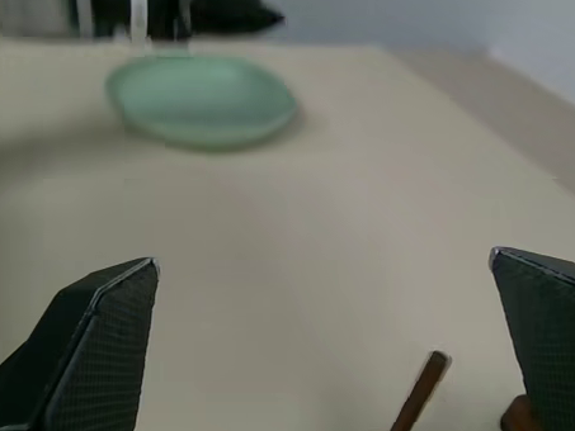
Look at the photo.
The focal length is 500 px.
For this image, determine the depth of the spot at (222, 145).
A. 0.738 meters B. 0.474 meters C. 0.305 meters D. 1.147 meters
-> B
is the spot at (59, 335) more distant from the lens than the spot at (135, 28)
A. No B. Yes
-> A
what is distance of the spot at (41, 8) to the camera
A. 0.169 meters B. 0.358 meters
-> B
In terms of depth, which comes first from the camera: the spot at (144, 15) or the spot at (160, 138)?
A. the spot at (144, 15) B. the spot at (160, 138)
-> A
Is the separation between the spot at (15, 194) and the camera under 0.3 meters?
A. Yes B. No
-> B
